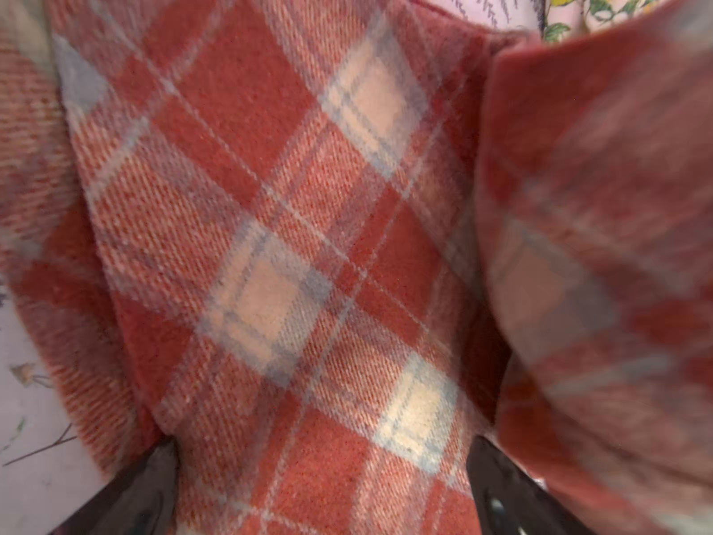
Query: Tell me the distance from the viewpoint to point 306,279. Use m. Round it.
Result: About 0.11 m.
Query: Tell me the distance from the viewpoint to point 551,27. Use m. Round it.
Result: About 0.24 m.
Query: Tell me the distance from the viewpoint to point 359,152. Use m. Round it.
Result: About 0.12 m.
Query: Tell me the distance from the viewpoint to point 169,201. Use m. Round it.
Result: About 0.08 m.
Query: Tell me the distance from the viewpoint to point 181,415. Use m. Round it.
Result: About 0.08 m.
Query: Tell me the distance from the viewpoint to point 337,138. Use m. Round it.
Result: About 0.12 m.
